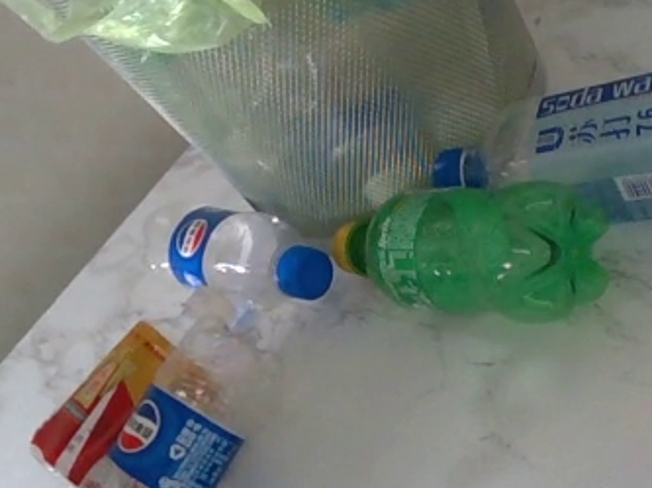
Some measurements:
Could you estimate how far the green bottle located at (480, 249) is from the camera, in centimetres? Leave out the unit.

33.1

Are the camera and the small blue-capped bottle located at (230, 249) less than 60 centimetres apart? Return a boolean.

True

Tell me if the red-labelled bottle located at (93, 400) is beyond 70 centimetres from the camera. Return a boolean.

False

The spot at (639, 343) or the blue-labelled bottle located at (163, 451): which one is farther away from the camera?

blue-labelled bottle located at (163, 451)

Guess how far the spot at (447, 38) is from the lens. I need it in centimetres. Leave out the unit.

40.0

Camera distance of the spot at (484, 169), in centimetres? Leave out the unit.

38.9

